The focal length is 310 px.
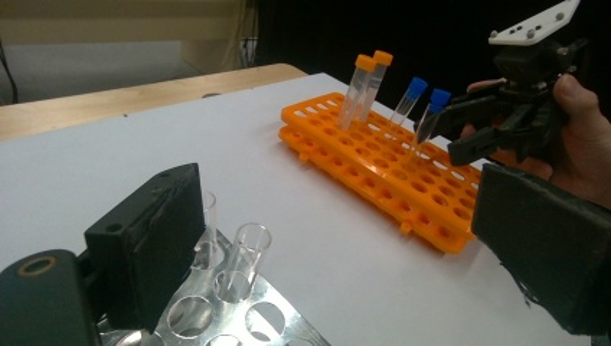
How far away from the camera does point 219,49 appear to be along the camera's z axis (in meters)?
1.803

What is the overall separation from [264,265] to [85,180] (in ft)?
0.586

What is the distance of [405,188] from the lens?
0.987 ft

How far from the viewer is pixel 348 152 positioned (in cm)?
33.0

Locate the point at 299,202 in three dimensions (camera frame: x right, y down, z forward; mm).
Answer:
(-7, 30, 323)

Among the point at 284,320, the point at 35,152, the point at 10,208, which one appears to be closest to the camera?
the point at 284,320

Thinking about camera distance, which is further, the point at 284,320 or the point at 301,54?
the point at 301,54

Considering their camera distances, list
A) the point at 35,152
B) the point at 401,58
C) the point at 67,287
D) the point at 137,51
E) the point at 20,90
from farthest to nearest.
1. the point at 137,51
2. the point at 20,90
3. the point at 401,58
4. the point at 35,152
5. the point at 67,287

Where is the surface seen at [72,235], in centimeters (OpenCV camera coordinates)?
(-17.5, 4.7, 23.3)

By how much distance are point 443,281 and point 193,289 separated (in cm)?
22.9

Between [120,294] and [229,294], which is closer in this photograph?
[120,294]

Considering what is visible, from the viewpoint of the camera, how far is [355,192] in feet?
1.169

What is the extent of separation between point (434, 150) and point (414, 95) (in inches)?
3.57

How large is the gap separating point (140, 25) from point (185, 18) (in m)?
0.216

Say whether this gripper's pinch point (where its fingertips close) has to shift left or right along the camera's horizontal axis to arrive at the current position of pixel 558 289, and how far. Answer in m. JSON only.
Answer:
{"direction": "right", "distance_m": 0.047}

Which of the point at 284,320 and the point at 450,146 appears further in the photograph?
the point at 450,146

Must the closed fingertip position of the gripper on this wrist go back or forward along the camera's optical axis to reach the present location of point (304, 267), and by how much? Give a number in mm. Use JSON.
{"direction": "forward", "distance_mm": 150}

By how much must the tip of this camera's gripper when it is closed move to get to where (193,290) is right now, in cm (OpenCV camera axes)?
(-6.3, 5.4, 3.6)

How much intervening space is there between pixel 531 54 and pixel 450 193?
0.463 ft

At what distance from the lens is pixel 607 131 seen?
0.274m

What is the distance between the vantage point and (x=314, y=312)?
0.760ft

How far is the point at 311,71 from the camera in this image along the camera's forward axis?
4.653 ft

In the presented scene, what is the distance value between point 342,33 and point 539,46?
43.27 inches

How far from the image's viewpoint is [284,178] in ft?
1.141

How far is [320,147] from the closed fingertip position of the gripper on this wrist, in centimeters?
25.5

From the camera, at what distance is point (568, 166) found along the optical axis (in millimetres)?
301

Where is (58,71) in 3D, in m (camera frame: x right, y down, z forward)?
(-1.273, -0.525, 1.598)
